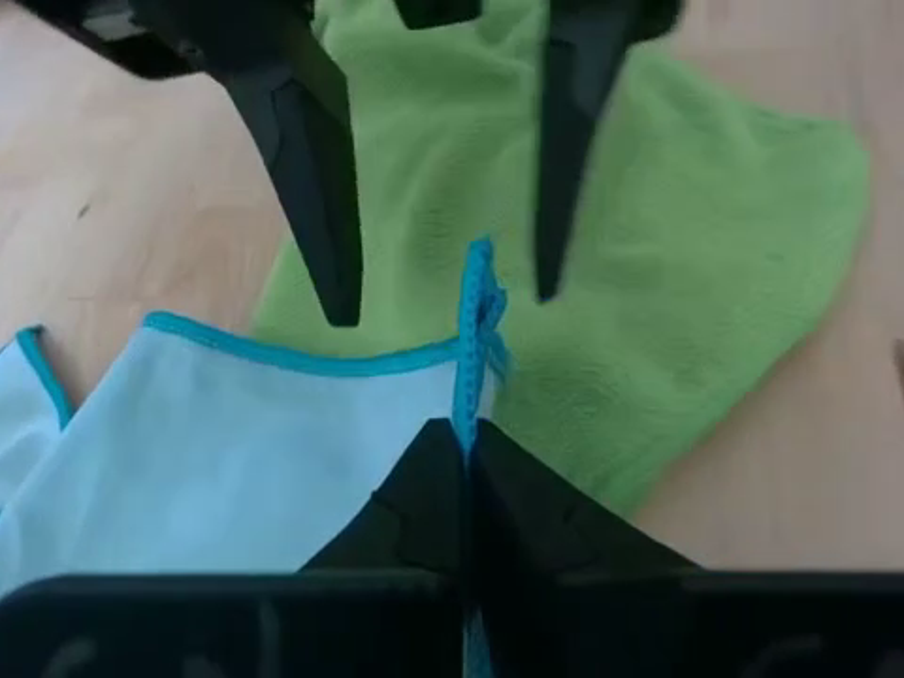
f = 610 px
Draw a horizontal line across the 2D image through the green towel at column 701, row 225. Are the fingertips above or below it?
In the 2D image, the fingertips are below the green towel at column 701, row 225.
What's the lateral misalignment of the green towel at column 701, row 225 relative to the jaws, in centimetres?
8 cm right, approximately.
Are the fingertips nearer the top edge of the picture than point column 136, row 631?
Yes.
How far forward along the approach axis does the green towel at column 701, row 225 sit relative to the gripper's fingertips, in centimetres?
8 cm more.
